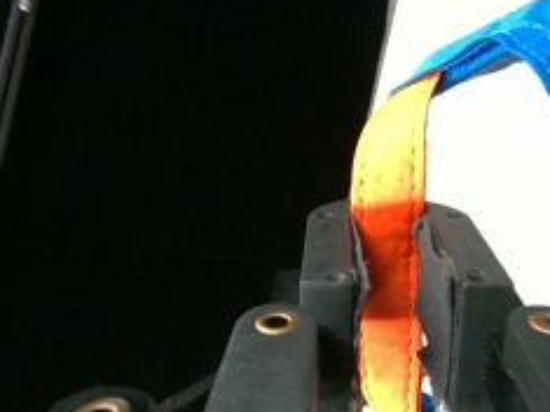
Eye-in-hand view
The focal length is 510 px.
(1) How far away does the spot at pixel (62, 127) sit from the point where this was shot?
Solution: 109.9 centimetres
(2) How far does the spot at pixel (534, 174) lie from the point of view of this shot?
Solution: 42.1 centimetres
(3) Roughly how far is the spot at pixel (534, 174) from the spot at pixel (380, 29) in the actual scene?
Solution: 108.0 centimetres
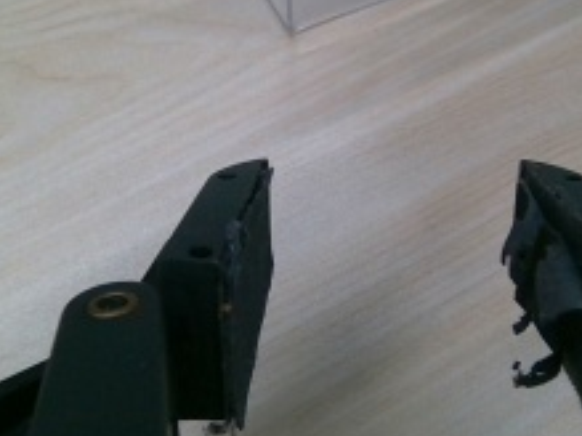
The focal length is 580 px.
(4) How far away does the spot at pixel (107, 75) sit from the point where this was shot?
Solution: 16.4 centimetres
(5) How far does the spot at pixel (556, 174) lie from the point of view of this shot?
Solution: 9.3 centimetres
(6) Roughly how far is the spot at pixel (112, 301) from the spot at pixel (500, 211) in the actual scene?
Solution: 10.4 centimetres
